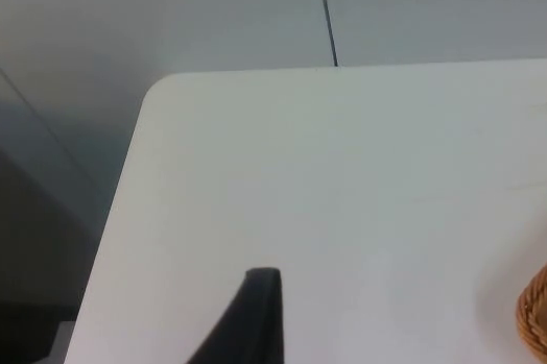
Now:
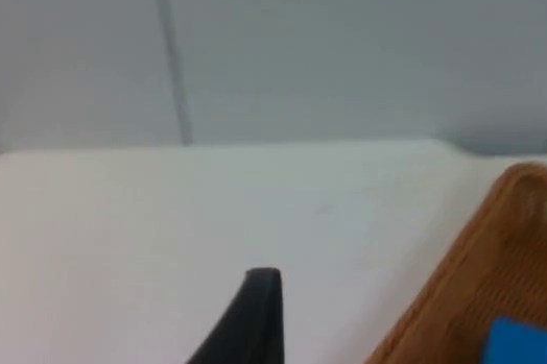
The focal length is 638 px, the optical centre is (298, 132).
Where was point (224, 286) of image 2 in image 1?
[379, 204]
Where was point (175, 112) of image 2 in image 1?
[328, 33]
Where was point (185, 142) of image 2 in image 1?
[336, 64]
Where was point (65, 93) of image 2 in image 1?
[224, 17]
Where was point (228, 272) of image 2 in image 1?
[382, 191]
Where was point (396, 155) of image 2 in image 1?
out of view
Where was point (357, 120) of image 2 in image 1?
[519, 38]
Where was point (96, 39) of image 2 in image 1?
out of view
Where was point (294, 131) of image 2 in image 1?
[449, 52]
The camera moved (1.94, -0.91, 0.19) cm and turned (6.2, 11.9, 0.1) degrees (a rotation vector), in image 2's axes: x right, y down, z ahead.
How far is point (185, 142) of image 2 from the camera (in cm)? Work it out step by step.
Match in image 1: (336, 64)
Lens distortion: small
Corrected for the turn = (336, 64) rotated by (-6.2, -11.9, -0.1) degrees = (203, 133)
Disparity in x = 203 - 185 = 18 px
Pixels from centre = 203 - 298 = -95 px
Depth = (focal length · move right - pixels from centre · move ahead) / disparity = (638 · 1.94 - (-95) · 0.19) / 18 = (1237.72 - (-18.05)) / 18 = 1255.77 / 18 = 69.8 cm
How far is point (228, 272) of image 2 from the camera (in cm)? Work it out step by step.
Match in image 1: (382, 191)
Lens distortion: small
Corrected for the turn = (382, 191) rotated by (-6.2, -11.9, -0.1) degrees = (249, 261)
Disparity in x = 249 - 228 = 21 px
Pixels from centre = 249 - 298 = -49 px
Depth = (focal length · move right - pixels from centre · move ahead) / disparity = (638 · 1.94 - (-49) · 0.19) / 21 = (1237.72 - (-9.31)) / 21 = 1247.03 / 21 = 59.4 cm
